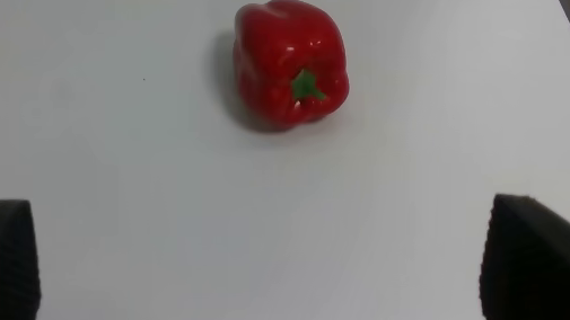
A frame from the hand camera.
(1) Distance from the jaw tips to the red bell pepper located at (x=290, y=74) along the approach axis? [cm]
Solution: roughly 30.4 centimetres
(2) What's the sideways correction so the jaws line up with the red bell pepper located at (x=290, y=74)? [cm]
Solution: right 2.5 centimetres
